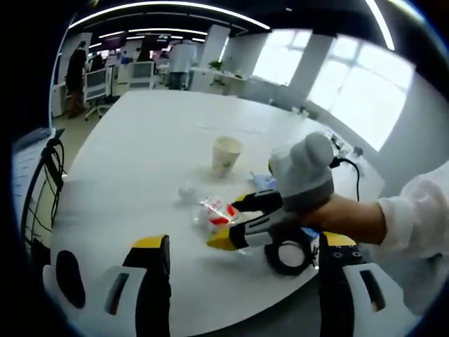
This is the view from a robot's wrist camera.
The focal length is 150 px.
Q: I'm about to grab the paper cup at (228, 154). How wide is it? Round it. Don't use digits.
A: Two inches
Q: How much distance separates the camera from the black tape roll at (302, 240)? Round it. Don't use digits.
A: Eleven inches
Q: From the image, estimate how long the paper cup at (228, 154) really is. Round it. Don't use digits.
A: Four inches
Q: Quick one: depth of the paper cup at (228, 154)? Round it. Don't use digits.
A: Thirteen inches
